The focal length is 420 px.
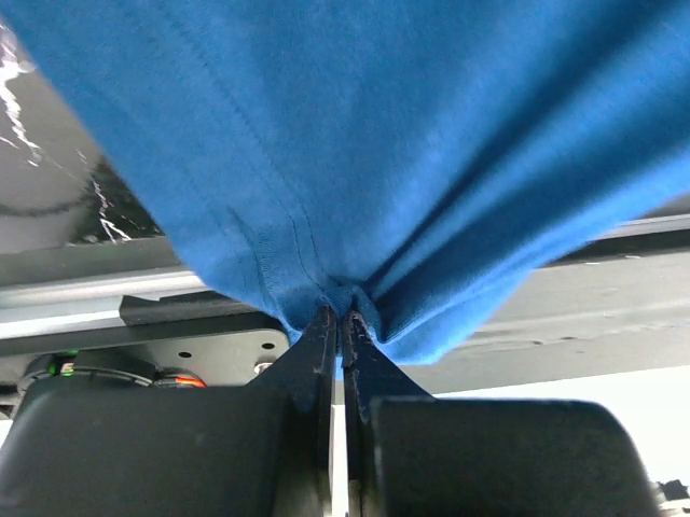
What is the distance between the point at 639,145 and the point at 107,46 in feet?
0.461

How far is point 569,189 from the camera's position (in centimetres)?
12.7

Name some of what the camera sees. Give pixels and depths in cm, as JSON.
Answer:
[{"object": "metal base rail", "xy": [129, 291], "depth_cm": 18.3}, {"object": "cloth", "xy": [356, 140], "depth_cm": 12.0}]

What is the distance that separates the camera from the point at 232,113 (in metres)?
0.108

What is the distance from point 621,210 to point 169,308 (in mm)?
180

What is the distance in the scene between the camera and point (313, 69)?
0.343 ft

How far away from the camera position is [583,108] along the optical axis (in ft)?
0.374

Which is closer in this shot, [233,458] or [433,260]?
[233,458]

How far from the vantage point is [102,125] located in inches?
4.30

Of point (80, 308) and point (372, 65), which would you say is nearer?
point (372, 65)

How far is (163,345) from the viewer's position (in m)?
0.200

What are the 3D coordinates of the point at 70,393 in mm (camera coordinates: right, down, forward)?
(-23, 11, 34)

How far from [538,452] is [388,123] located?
0.100 metres

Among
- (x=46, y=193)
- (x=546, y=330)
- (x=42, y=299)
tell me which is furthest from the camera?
(x=546, y=330)

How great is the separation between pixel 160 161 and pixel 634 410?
392mm

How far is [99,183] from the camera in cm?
13.2

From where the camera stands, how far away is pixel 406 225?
13.7cm

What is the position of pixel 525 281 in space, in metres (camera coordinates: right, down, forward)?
(0.079, 0.008, 0.185)
